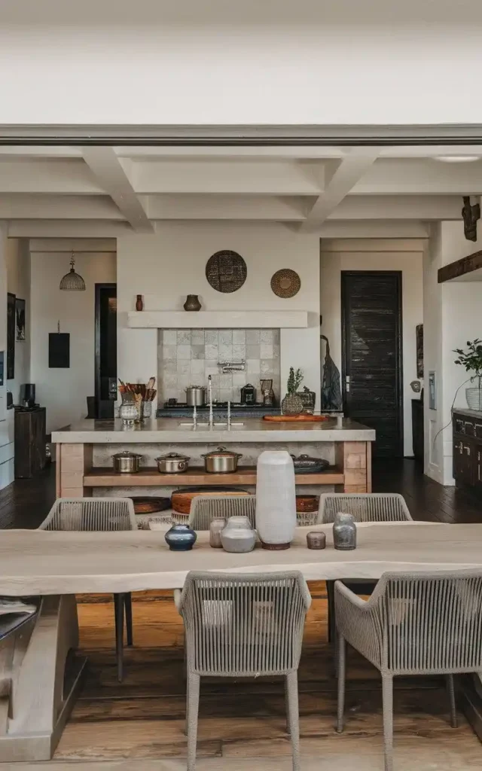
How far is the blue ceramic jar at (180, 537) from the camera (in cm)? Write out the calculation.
Endpoints: (164, 537), (196, 537)
True size ≈ 13.2 cm
Size in pixels = 196 - 164 = 32 px
Focal length ≈ 750 px
Depth = focal length * true size / size in pixels = 750 * 13.2 / 32 = 309.4 cm
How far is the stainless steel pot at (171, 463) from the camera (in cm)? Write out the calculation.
Endpoints: (156, 462), (189, 462)
True size ≈ 23.4 cm
Size in pixels = 189 - 156 = 33 px
Depth = focal length * true size / size in pixels = 750 * 23.4 / 33 = 531.8 cm
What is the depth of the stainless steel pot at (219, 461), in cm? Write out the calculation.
Endpoints: (201, 456), (242, 456)
True size ≈ 28.5 cm
Size in pixels = 242 - 201 = 41 px
Depth = focal length * true size / size in pixels = 750 * 28.5 / 41 = 521.3 cm
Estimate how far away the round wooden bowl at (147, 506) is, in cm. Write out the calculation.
Endpoints: (133, 505), (170, 504)
True size ≈ 25.3 cm
Size in pixels = sqrt((170 - 133)^2 + (505 - 504)^2) = 37 px
Depth = focal length * true size / size in pixels = 750 * 25.3 / 37 = 512.8 cm
